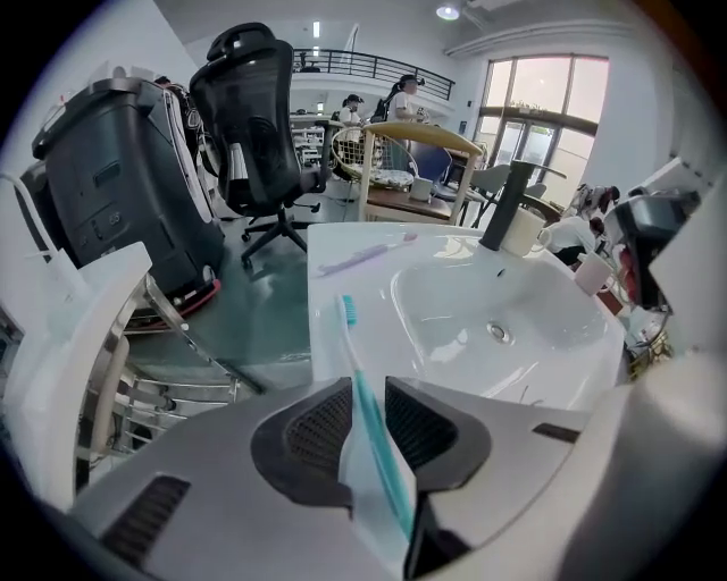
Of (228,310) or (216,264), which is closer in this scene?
(228,310)

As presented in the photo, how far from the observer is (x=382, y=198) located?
63.7 centimetres

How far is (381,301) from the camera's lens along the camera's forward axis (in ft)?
0.569

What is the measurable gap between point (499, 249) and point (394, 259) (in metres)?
0.260

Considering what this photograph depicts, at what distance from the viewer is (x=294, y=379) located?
0.557m

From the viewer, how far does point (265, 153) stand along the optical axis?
51.9 cm

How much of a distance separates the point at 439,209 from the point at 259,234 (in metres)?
1.219

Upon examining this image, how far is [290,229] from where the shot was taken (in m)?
0.968

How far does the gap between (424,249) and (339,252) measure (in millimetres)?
132

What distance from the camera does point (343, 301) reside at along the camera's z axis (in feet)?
0.525

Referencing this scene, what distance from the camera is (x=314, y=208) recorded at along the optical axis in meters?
0.875

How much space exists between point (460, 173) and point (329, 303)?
1.601 metres

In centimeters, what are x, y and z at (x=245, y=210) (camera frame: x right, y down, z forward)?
(-56.7, -39.1, 66.8)

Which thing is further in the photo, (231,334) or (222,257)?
(222,257)

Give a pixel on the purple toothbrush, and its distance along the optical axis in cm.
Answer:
(366, 254), 22.3 cm

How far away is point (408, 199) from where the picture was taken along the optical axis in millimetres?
673

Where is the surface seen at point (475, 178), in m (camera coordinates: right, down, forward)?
(0.854, -0.898, 1.063)

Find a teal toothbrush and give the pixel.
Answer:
[370, 410]

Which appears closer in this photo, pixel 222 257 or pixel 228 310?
pixel 228 310
